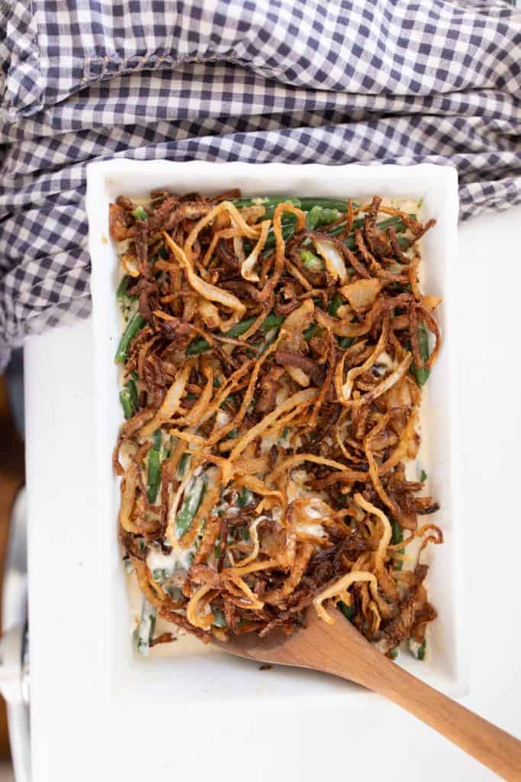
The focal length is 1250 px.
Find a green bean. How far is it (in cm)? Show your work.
Position in the image: (235, 332)
Edges: (186, 350), (283, 318)
Span in pixels = √((283 - 186)² + (350 - 318)²) = 102 px
Actual span ≈ 6.1 cm
Depth = focal length · actual span / span in pixels = 1250 · 6.1 / 102 = 74.8 cm
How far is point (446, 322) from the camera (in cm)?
73.1
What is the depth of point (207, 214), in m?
0.721
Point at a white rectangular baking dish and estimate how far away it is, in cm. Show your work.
Position in the image: (434, 456)
Edges: (270, 706), (278, 166)
Span in pixels = √((278 - 270)² + (706 - 166)²) = 540 px
Actual span ≈ 31.5 cm
Depth = focal length · actual span / span in pixels = 1250 · 31.5 / 540 = 72.9 cm
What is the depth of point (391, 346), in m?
0.750
